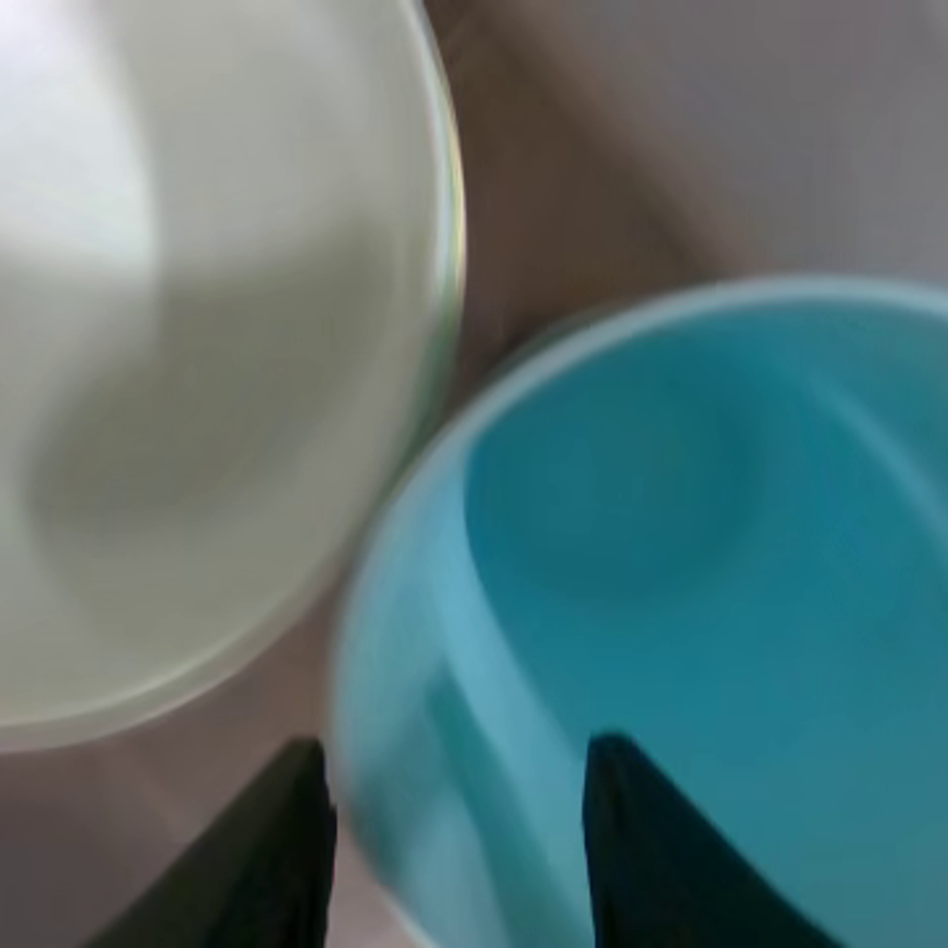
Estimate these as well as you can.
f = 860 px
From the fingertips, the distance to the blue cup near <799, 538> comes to 71 millimetres.
